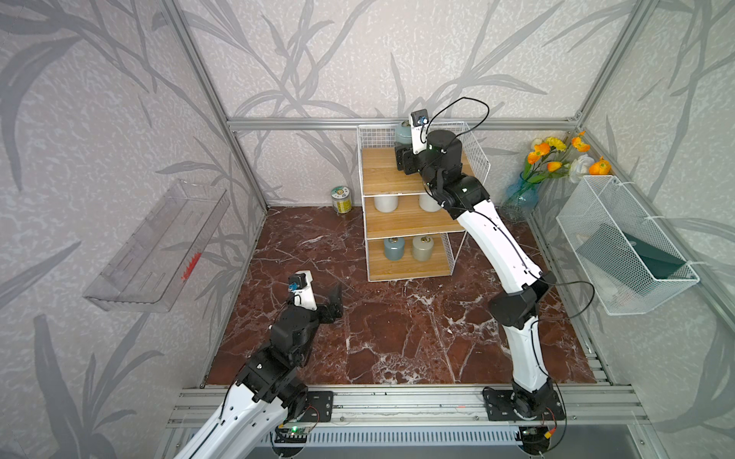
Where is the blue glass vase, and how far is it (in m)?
(519, 202), 1.126 m
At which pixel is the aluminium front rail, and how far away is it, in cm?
(620, 406), 76.4 cm
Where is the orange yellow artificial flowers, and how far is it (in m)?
(549, 157), 1.058 m
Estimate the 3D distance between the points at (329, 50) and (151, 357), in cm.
93.1
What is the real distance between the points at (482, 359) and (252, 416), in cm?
62.3
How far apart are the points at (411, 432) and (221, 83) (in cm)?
113.5
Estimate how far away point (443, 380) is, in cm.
79.5
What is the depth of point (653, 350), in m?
0.722
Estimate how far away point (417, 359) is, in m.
0.834
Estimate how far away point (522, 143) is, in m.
1.056
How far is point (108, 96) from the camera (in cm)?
58.0
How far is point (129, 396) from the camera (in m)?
0.626
